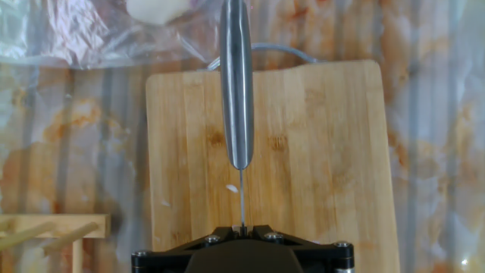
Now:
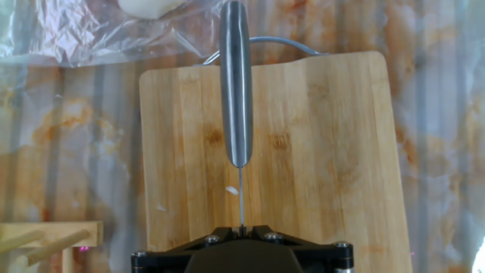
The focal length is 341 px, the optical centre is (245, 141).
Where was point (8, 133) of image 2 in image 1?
[21, 130]
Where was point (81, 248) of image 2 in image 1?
[90, 238]
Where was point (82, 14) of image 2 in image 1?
[92, 20]
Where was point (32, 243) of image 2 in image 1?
[44, 233]
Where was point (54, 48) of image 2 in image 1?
[65, 51]
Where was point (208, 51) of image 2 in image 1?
[212, 56]
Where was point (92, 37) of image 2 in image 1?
[101, 41]
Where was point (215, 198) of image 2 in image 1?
[216, 196]
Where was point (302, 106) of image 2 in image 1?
[300, 111]
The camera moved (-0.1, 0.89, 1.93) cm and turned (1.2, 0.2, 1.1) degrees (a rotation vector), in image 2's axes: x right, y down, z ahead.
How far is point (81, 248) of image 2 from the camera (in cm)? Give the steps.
Match in image 1: (90, 238)
Lens distortion: small
With the camera's turn undone = (90, 238) rotated by (-1.2, -0.2, -1.1) degrees = (90, 249)
Disparity in x = 90 - 81 = 9 px, too small to triangulate
Depth ≈ 33.1 cm
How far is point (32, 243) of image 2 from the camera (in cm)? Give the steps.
Match in image 1: (44, 233)
Lens distortion: small
With the camera's turn undone = (44, 233) rotated by (-1.2, -0.2, -1.1) degrees = (43, 245)
Disparity in x = 43 - 32 = 11 px
Pixels from centre = 43 - 245 = -202 px
Depth = (focal length * move right - pixels from centre * move ahead) / disparity = (341 * (-0.1) - (-202) * 1.93) / 11 = (-34.1 - (-389.86)) / 11 = 355.76 / 11 = 32.3 cm
